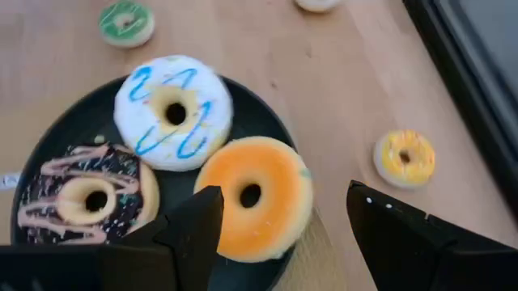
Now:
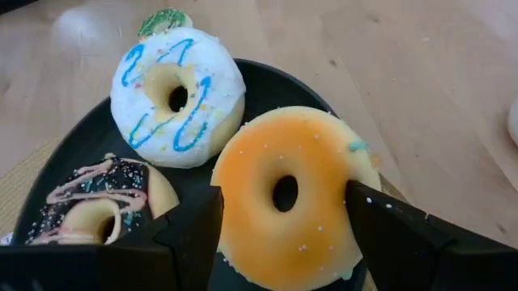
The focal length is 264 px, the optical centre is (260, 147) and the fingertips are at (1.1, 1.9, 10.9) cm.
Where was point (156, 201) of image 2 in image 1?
[146, 189]
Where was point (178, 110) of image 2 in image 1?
[178, 124]
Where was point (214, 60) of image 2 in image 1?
[213, 88]
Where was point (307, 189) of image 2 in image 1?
[269, 197]
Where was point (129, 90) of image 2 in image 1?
[136, 105]
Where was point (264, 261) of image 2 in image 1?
[233, 240]
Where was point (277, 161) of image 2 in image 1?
[251, 174]
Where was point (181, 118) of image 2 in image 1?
[184, 132]
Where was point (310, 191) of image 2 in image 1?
[270, 198]
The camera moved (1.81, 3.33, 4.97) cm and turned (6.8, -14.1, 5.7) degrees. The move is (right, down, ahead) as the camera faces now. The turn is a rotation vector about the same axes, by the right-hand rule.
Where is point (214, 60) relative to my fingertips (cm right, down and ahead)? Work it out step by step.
In image 1: (213, 88)
Lens distortion: small
Without the rotation = (213, 88) rotated by (-6.8, 14.1, -5.7) degrees = (275, 123)
Shift in y = 123 - 60 = 63 px
Pixels from centre = 123 - 147 = -24 px
Depth = (focal length · move down - pixels from centre · move ahead) / shift = (264 · 3.33 - (-24) · 4.97) / 63 = (879.12 - (-119.28)) / 63 = 998.4 / 63 = 15.8 cm
Right of the camera = (x - centre x) · depth / focal length = (214 - 260) · 15.8 / 264 = -2.8 cm
Down from the camera = (y - centre y) · depth / focal length = (60 - 147) · 15.8 / 264 = -5.2 cm
From the fingertips = (right, down, depth) - fingertips = (-2.8, -5.2, 15.8) - (1.1, 1.9, 10.9) = (-3.9, -7.1, 4.9) cm
Between the fingers? no
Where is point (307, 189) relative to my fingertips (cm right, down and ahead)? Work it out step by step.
In image 1: (269, 197)
Lens distortion: small
Without the rotation = (269, 197) rotated by (-6.8, 14.1, -5.7) degrees = (344, 229)
Shift in y = 229 - 189 = 40 px
Pixels from centre = 229 - 147 = 82 px
Depth = (focal length · move down - pixels from centre · move ahead) / shift = (264 · 3.33 - 82 · 4.97) / 40 = (879.12 - 407.54) / 40 = 471.58 / 40 = 11.8 cm
Right of the camera = (x - centre x) · depth / focal length = (307 - 260) · 11.8 / 264 = 2.1 cm
Down from the camera = (y - centre y) · depth / focal length = (189 - 147) · 11.8 / 264 = 1.9 cm
From the fingertips = (right, down, depth) - fingertips = (2.1, 1.9, 11.8) - (1.1, 1.9, 10.9) = (1.0, 0.0, 0.9) cm
Between the fingers? maybe
